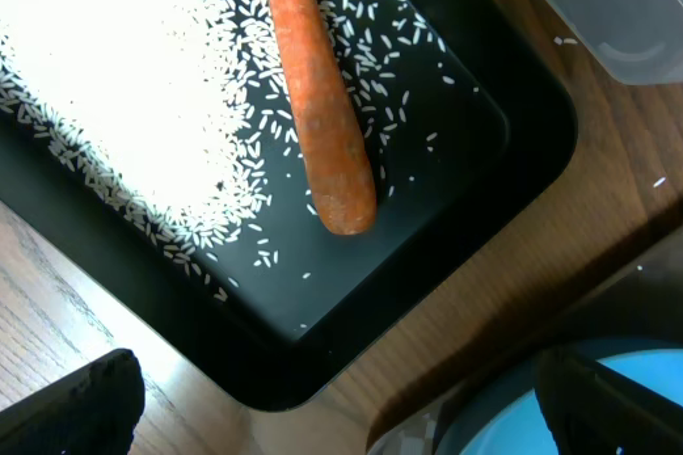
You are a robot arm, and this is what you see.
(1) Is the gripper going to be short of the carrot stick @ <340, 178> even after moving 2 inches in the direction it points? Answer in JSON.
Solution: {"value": true}
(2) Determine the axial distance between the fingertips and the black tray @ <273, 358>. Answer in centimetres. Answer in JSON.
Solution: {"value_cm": 9.5}
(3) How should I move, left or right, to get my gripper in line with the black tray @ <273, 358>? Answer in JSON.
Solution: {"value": "left"}
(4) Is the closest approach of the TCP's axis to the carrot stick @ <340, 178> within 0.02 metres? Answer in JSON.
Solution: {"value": true}
